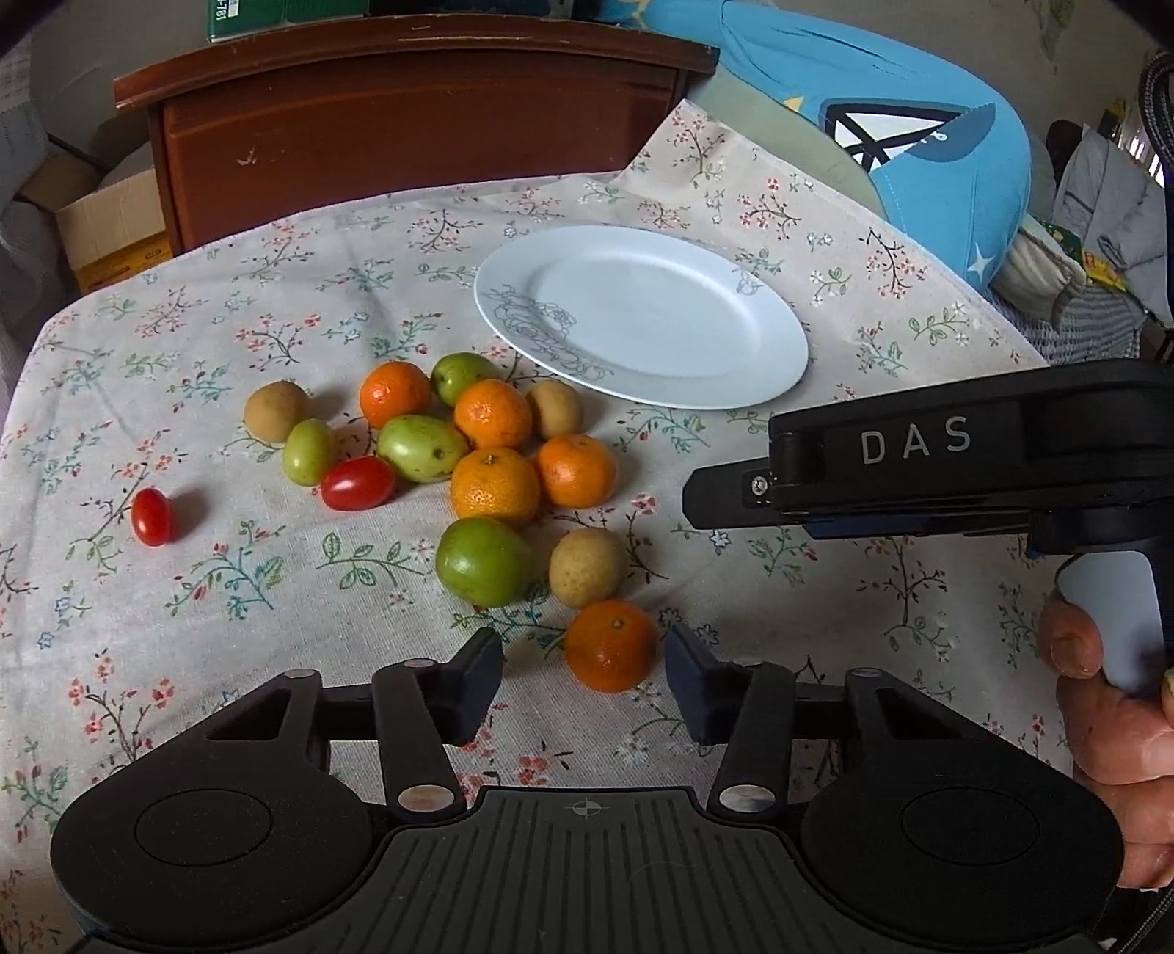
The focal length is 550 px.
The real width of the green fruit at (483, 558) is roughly 3.3 cm.
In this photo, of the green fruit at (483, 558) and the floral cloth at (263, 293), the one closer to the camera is the green fruit.
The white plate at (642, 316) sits 31.5 cm from the camera.
